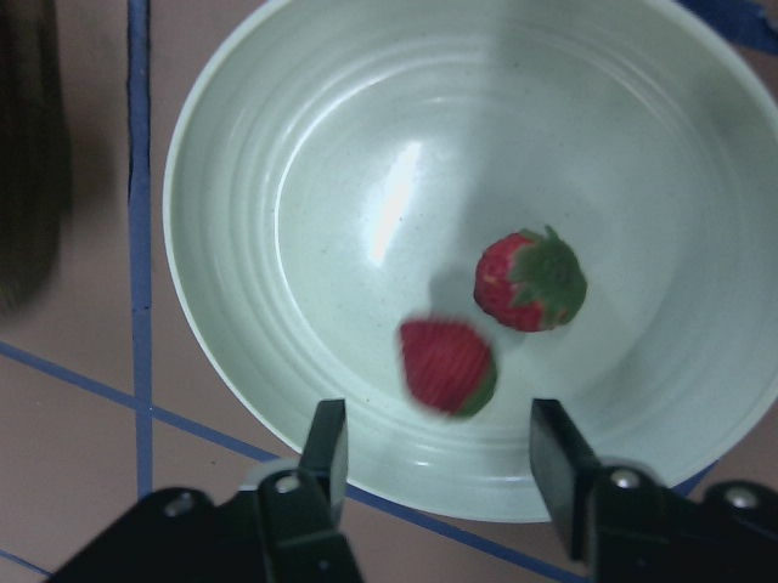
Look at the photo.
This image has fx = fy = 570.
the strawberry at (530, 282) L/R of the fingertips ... right
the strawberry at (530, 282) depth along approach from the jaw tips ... 19 mm
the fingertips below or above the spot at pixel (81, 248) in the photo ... below
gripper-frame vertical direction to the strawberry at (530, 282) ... up
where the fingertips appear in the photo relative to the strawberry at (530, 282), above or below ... below
